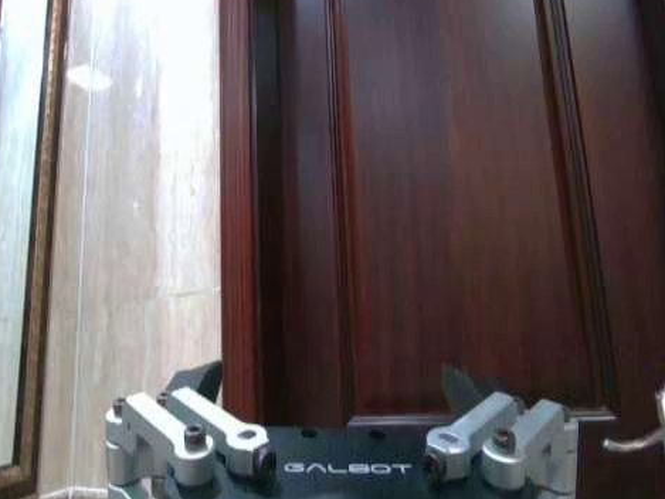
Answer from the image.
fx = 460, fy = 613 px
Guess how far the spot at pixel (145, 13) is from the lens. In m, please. 1.084
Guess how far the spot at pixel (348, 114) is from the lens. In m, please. 0.970
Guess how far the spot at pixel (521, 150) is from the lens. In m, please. 0.837
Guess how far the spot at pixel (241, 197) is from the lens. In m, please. 0.903
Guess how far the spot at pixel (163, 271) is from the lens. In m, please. 0.979
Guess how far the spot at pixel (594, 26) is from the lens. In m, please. 0.806
